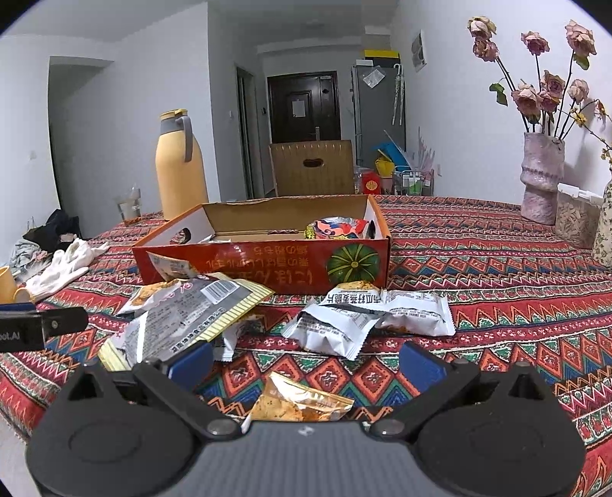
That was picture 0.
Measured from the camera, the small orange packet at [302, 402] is 160mm away.
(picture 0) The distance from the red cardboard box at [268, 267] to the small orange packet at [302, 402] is 175mm.
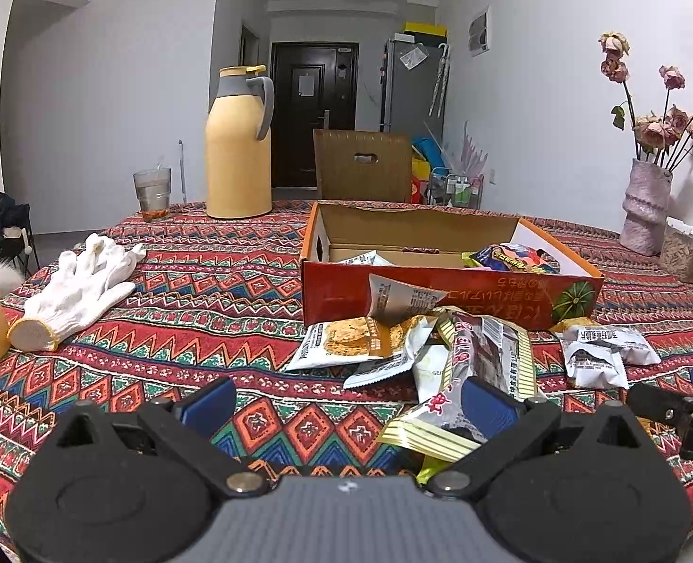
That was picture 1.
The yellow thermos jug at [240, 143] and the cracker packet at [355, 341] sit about 496mm from each other.
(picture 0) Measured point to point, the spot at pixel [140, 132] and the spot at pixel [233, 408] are 3412mm apart.
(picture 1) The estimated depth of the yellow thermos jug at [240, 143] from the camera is 604mm.
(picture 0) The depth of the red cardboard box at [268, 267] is 314mm.
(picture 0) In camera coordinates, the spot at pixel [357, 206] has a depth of 497mm.
